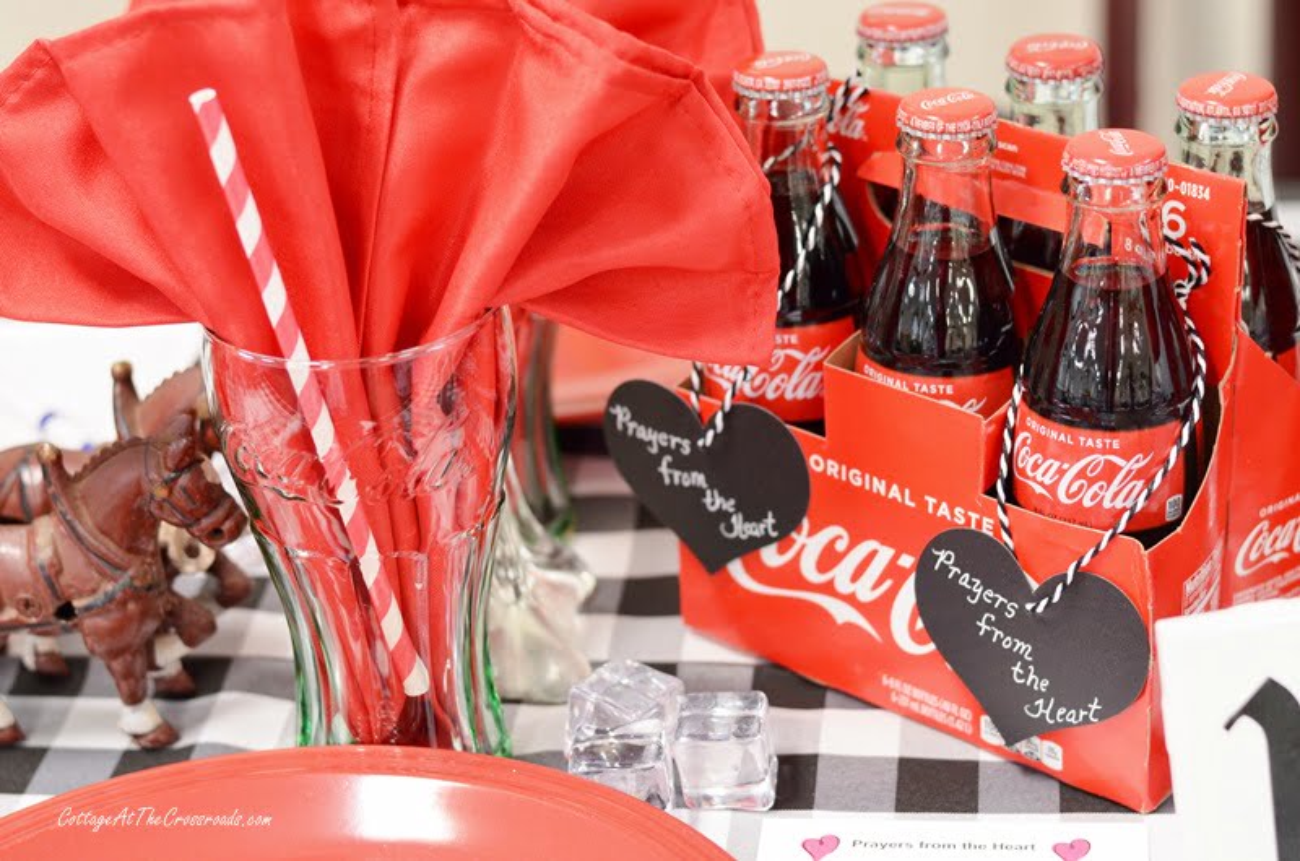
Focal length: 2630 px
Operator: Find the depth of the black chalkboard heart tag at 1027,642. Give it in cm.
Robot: About 79.4 centimeters
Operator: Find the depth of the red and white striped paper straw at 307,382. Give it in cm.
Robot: About 73.6 centimeters
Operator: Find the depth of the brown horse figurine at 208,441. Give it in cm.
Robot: About 82.9 centimeters
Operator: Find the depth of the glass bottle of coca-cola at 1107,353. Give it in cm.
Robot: About 77.4 centimeters
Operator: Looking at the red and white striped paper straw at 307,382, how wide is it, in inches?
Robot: About 0.2 inches
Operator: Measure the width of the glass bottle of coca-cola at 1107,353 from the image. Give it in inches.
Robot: About 1.9 inches
